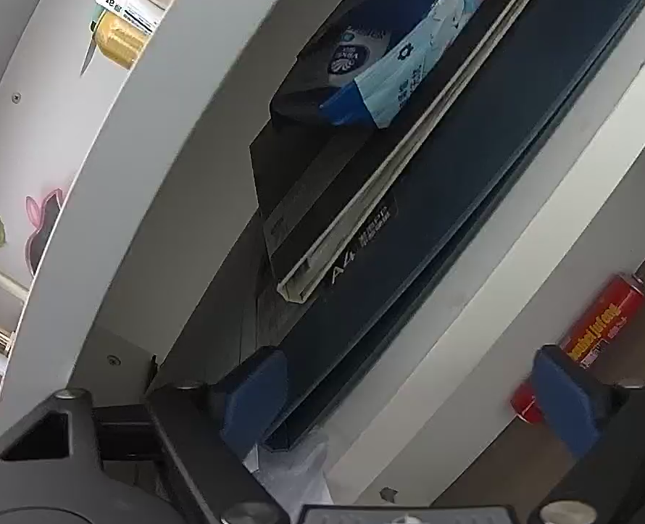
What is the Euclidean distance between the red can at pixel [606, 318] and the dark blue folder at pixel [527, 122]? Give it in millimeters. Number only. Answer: 799
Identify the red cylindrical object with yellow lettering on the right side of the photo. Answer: It looks like a red can with yellow lettering on its side.
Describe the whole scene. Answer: A tilted view shows pale shelves with dark, flat folder-like items stacked on one of them and a blue plastic packet resting on top. A red cylinder sits on another shelf to the right, and a few small items are at the upper left. Dark gripper fingers with blue pads reach in from the bottom.
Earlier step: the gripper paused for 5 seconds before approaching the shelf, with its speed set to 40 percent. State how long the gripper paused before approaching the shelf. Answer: The gripper paused for 5 seconds.
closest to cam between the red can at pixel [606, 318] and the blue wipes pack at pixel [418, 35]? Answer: blue wipes pack
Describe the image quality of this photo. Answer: Slightly soft, with dim shelf areas
